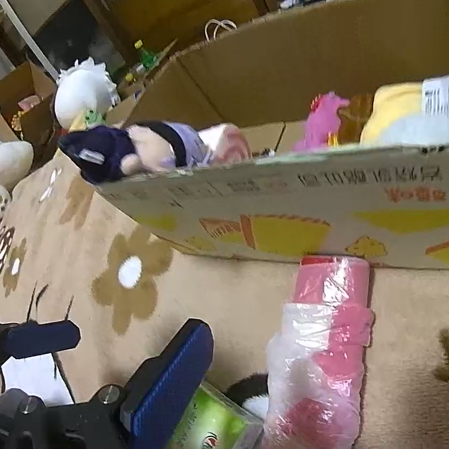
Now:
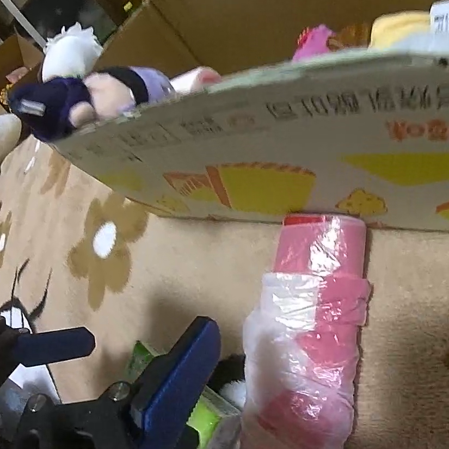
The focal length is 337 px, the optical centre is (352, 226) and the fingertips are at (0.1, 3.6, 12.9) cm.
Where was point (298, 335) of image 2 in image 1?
[315, 353]
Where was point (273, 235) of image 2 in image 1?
[291, 273]
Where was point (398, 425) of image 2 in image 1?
[397, 428]
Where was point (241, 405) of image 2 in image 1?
[264, 414]
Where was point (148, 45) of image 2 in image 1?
[175, 99]
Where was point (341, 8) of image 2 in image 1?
[348, 75]
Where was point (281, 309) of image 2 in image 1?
[300, 333]
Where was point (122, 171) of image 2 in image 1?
[161, 214]
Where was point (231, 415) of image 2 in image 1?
[254, 423]
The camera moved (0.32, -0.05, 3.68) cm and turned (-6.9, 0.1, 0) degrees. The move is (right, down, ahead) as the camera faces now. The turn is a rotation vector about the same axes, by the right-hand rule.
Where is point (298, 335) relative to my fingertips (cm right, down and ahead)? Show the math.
Same point in image 1: (315, 353)
Lens distortion: too large to triangulate
Depth by eye ~ 14.2 cm
Right of the camera ~ -2.4 cm
Down from the camera ~ 4.8 cm
Offset = (right, down, depth) - fingertips = (-2.4, 4.8, 14.2) - (0.1, 3.6, 12.9) = (-2.5, 1.2, 1.3) cm
Would the fingertips close on that exact spot? maybe
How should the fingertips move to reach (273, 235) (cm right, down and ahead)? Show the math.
Same point in image 1: (291, 273)
Lens distortion: small
Corrected for the turn = (291, 273) rotated by (6.9, -0.1, 0) degrees = (291, 232)
Disparity in x = 291 - 273 = 18 px
Pixels from centre = 291 - 352 = -61 px
Depth = (focal length * move right - pixels from centre * move ahead) / disparity = (337 * 0.32 - (-61) * 3.68) / 18 = (107.84 - (-224.48)) / 18 = 332.32 / 18 = 18.5 cm
Right of the camera = (x - centre x) * depth / focal length = (273 - 352) * 18.5 / 337 = -4.3 cm
Down from the camera = (y - centre y) * depth / focal length = (235 - 226) * 18.5 / 337 = 0.5 cm
Offset = (right, down, depth) - fingertips = (-4.3, 0.5, 18.5) - (0.1, 3.6, 12.9) = (-4.4, -3.1, 5.6) cm
Would the fingertips close on that exact spot? no
